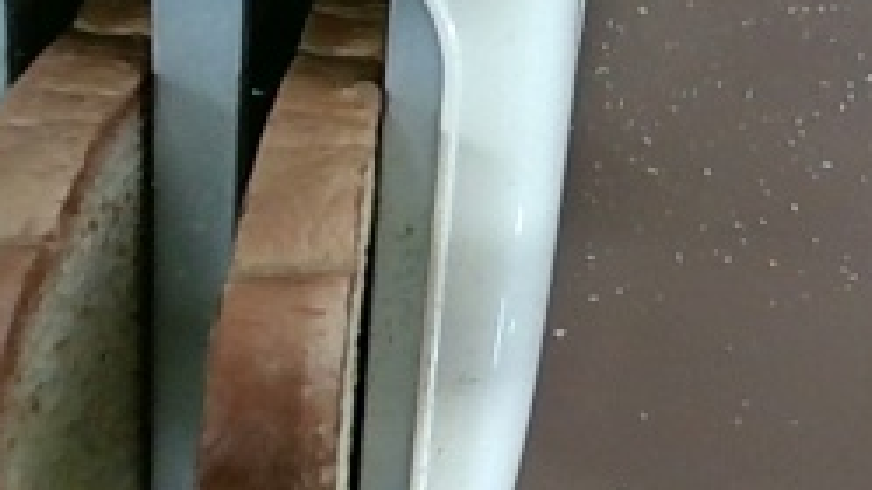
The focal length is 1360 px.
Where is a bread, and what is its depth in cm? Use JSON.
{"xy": [288, 320], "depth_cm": 18.3}
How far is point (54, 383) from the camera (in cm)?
20.5
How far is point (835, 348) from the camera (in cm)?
43.5
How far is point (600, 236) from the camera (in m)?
0.421
